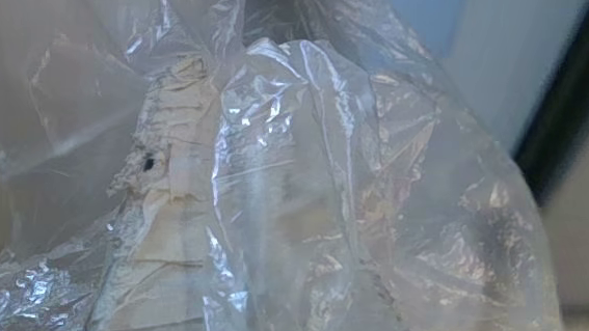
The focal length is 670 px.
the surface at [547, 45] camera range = 578 mm
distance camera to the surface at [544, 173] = 655 mm
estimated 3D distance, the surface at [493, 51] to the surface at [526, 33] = 27 mm
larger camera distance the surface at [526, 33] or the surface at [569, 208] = the surface at [569, 208]
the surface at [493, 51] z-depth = 578 mm
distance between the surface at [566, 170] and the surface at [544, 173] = 20 mm
